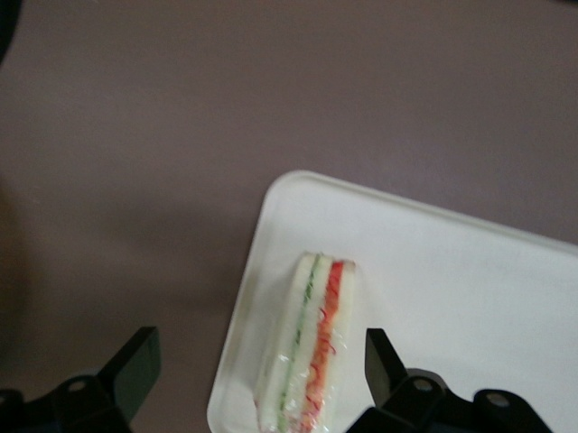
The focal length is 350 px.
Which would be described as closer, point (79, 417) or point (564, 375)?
point (79, 417)

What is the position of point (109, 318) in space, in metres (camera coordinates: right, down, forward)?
(-0.174, 0.094, 0.333)

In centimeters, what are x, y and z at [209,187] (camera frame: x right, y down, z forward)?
(-7.6, -3.2, 32.4)

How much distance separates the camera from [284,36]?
316mm

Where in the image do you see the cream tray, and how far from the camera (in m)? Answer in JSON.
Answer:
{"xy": [470, 298], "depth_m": 0.315}

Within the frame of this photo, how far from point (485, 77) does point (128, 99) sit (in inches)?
12.78

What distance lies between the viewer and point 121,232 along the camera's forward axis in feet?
1.080

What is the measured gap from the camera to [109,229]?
33.0 cm

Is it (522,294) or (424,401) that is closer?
(424,401)

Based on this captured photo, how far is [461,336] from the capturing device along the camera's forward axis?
31.6 cm

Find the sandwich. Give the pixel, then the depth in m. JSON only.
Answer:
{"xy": [312, 352], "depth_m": 0.240}

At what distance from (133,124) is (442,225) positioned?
0.981 feet

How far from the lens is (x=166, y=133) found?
324mm

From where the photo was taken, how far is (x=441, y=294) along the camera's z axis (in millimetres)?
316

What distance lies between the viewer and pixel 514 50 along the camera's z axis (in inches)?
12.11

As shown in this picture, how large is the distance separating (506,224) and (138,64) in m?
0.366

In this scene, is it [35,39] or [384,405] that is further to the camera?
[35,39]

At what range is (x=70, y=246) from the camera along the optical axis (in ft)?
1.090

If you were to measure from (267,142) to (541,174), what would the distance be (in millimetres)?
246
